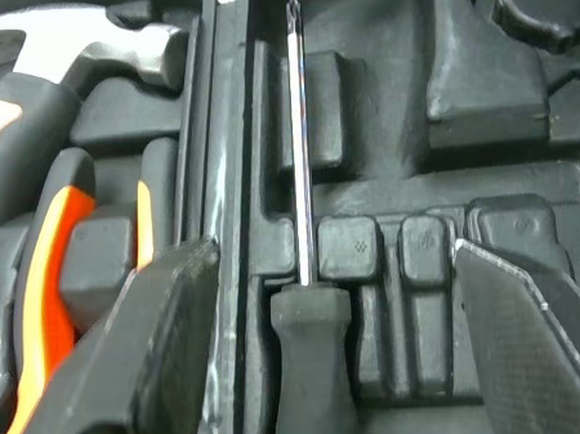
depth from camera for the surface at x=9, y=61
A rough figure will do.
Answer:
Its depth is about 21 cm.
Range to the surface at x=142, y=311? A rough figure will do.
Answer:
Around 7 cm.
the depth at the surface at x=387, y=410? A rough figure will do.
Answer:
Around 13 cm.
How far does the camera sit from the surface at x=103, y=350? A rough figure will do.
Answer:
Somewhere near 6 cm.
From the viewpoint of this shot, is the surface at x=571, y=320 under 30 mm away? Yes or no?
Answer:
No.
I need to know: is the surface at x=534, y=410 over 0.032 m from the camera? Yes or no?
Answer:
Yes.
